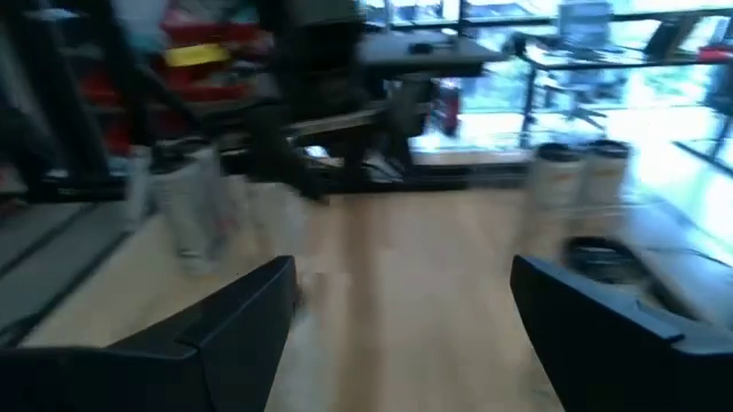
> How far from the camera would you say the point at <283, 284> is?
0.09 meters
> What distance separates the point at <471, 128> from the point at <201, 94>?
1.97 meters
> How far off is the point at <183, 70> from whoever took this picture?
2.50 meters
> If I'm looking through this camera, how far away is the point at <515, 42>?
2.68 meters
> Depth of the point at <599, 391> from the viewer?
0.07 meters
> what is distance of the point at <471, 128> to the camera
2.96 meters
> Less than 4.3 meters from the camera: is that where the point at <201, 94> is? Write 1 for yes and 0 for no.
1
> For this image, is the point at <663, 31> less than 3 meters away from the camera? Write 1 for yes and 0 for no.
1
